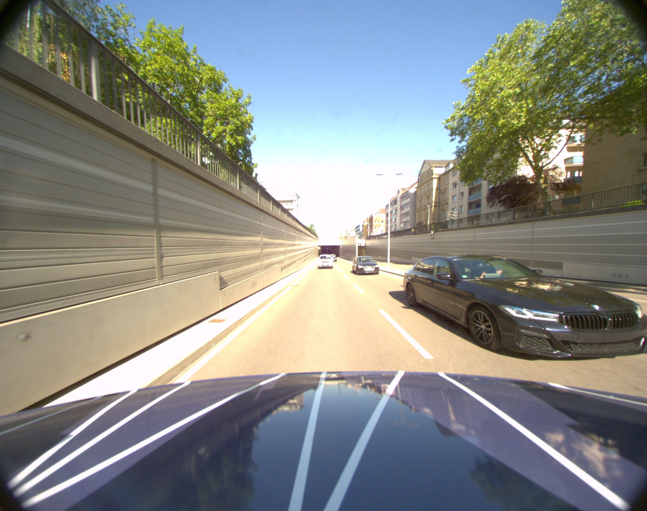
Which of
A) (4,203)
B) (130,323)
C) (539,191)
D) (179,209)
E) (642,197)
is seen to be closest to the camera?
(4,203)

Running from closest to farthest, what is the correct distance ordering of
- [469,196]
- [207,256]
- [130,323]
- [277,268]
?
[130,323] < [207,256] < [277,268] < [469,196]

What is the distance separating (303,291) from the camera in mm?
10739

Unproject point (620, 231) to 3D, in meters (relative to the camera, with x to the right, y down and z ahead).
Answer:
(14.15, -1.28, 10.87)

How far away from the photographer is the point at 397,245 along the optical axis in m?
45.7

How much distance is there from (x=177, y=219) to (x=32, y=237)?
216cm

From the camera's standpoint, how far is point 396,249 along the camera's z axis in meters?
46.2

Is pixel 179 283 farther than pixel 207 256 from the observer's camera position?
No

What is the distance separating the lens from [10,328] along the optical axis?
6.62 ft

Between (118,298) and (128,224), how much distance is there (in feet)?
3.41

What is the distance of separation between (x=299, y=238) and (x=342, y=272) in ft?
19.0

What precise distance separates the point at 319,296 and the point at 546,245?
51.1 feet

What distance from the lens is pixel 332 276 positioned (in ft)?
59.3

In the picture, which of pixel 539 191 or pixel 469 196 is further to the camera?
pixel 469 196

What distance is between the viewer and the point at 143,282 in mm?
3486

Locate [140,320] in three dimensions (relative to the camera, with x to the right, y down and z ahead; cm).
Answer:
(-272, 92, 335)

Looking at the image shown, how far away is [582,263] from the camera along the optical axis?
12.5 meters

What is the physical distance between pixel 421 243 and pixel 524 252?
58.5 feet

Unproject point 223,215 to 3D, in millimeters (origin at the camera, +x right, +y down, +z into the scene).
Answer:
(-2749, -1161, 6152)

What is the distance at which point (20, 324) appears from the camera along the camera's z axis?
209cm

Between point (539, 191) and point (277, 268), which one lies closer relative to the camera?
point (277, 268)

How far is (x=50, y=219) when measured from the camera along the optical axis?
2.34 metres

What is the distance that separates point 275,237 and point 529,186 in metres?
31.0
